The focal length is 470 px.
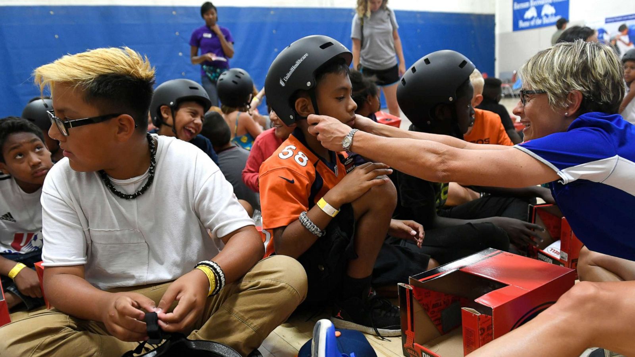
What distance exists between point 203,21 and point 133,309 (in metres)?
7.76

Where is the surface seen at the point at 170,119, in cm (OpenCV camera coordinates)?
(-100, -40, 317)

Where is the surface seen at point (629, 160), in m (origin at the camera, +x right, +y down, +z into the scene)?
(0.88, -0.05, 1.32)

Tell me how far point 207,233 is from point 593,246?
130 centimetres

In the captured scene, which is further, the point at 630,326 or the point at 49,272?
the point at 49,272

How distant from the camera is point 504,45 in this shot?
1276cm

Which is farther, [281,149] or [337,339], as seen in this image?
[281,149]

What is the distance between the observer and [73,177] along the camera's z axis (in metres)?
1.57

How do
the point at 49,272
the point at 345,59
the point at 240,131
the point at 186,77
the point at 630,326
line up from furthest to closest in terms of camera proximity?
the point at 186,77
the point at 240,131
the point at 345,59
the point at 49,272
the point at 630,326

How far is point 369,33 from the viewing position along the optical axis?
583cm

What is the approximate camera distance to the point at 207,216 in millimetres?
1623

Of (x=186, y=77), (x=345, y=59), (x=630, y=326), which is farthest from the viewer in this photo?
(x=186, y=77)

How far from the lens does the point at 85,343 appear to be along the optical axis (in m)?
1.40

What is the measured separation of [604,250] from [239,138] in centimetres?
312

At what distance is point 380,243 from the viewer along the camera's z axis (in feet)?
6.27

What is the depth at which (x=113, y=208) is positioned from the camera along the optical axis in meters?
1.59

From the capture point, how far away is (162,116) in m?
3.19

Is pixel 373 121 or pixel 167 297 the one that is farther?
pixel 373 121

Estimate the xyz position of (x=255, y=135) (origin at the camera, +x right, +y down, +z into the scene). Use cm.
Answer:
(-53, -37, 404)

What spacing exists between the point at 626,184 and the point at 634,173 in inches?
1.4

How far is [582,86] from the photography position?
1.47m

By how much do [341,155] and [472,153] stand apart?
0.80 m

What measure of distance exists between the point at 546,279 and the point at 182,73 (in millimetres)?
7532
